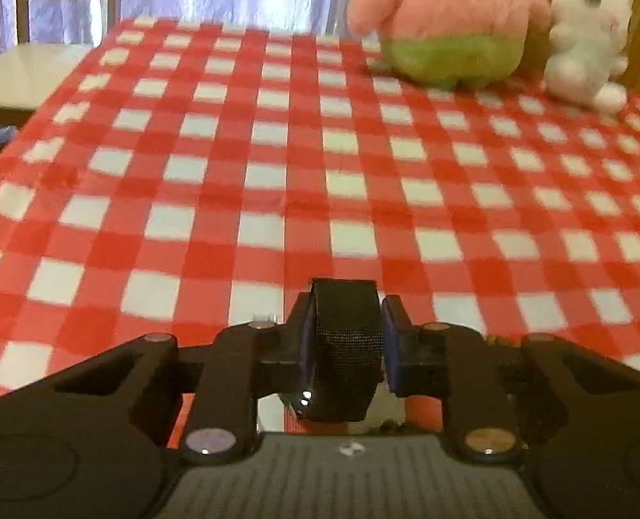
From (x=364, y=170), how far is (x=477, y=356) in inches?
9.96

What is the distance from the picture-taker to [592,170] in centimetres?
37.0

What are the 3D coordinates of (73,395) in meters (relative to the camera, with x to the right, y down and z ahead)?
(-0.041, 0.024, 0.070)

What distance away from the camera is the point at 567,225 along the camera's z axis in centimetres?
31.0

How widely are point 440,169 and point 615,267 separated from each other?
14.9 cm

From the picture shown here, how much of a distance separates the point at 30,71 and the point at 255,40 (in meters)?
0.959

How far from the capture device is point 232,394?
7.7cm

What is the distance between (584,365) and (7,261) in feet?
0.855

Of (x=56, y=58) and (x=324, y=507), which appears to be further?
(x=56, y=58)

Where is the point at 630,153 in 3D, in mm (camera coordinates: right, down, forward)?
(319, -100, 407)

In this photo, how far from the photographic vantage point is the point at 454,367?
8.5 cm

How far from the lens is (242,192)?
0.291m

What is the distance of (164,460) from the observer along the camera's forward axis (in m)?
0.059

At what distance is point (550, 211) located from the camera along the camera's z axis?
32.0 cm

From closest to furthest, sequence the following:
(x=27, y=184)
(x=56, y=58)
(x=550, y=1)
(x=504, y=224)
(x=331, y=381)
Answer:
(x=331, y=381) → (x=27, y=184) → (x=504, y=224) → (x=550, y=1) → (x=56, y=58)

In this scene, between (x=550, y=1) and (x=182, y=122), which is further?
(x=550, y=1)

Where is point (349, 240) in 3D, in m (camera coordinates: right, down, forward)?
(0.017, -0.011, 0.276)

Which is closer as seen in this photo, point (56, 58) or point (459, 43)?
point (459, 43)

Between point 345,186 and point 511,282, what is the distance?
0.405 feet

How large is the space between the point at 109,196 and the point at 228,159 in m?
0.086

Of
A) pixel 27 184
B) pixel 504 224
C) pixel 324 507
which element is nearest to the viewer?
pixel 324 507

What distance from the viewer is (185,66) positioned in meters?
0.401

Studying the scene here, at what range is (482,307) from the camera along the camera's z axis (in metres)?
0.252
